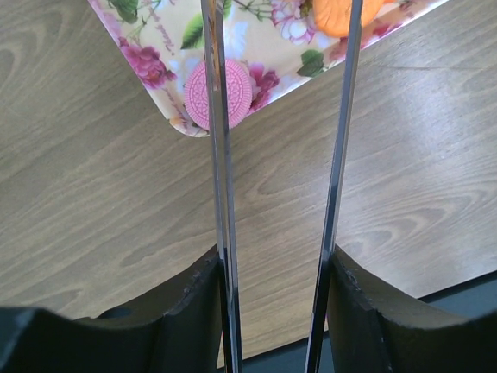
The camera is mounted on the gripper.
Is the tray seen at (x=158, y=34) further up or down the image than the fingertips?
up
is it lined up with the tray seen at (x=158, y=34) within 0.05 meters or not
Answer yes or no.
no
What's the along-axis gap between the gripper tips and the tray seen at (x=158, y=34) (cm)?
about 13.6 centimeters
